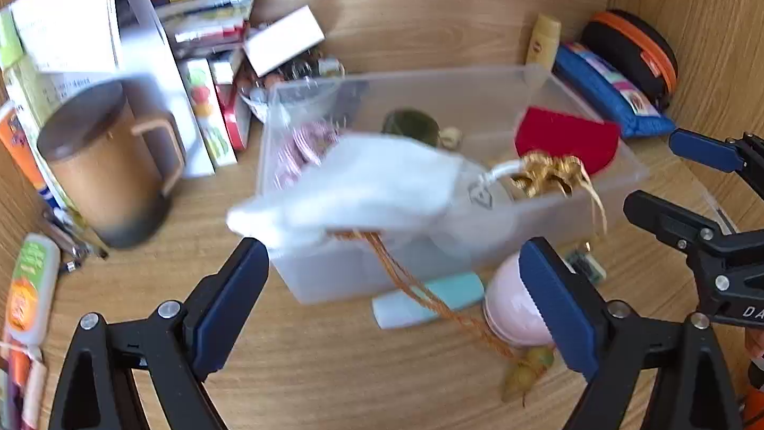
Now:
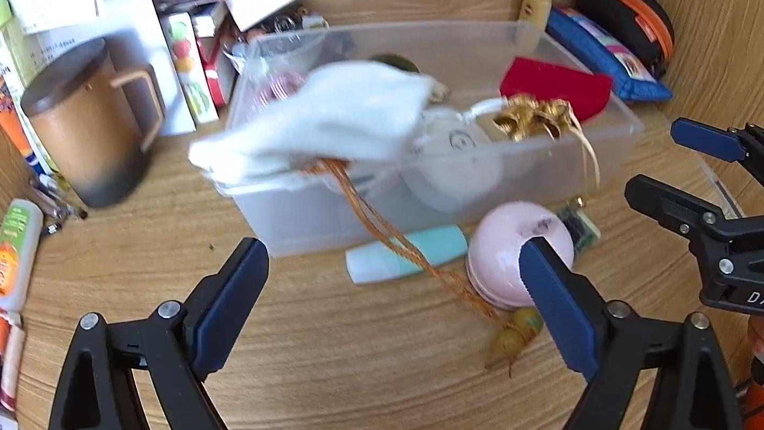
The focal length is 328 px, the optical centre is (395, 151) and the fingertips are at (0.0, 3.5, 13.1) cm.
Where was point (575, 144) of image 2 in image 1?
[585, 197]
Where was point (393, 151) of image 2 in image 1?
[426, 225]
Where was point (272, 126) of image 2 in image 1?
[314, 204]
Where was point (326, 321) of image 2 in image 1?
[355, 363]
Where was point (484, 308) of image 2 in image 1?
[500, 347]
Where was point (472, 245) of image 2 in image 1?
[489, 290]
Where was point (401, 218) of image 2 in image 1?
[422, 266]
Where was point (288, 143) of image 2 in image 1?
[328, 219]
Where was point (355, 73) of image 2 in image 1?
[388, 150]
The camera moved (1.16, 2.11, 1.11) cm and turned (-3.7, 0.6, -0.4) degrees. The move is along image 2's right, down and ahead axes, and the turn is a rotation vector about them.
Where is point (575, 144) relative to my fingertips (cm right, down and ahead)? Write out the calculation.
In image 1: (585, 197)
Lens distortion: too large to triangulate
Depth by eye ~ 16.6 cm
Right of the camera ~ 10.3 cm
Down from the camera ~ -0.4 cm
From the fingertips = (right, down, depth) - fingertips = (10.3, -0.4, 16.6) - (0.0, 3.5, 13.1) = (10.3, -3.9, 3.5) cm
Between the fingers? no
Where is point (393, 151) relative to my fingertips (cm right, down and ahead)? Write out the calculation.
In image 1: (426, 225)
Lens distortion: small
Corrected for the turn = (426, 225) rotated by (3.7, -0.6, 0.4) degrees = (422, 203)
Shift in y = 203 - 151 = 52 px
Pixels from centre = 203 - 151 = 52 px
Depth = (focal length * move down - pixels from centre * move ahead) / shift = (328 * 2.11 - 52 * 1.11) / 52 = (692.08 - 57.72) / 52 = 634.36 / 52 = 12.2 cm
Right of the camera = (x - centre x) * depth / focal length = (393 - 395) * 12.2 / 328 = -0.1 cm
Down from the camera = (y - centre y) * depth / focal length = (151 - 151) * 12.2 / 328 = 0.0 cm
From the fingertips = (right, down, depth) - fingertips = (-0.1, 0.0, 12.2) - (0.0, 3.5, 13.1) = (-0.1, -3.5, -0.9) cm
Between the fingers? no
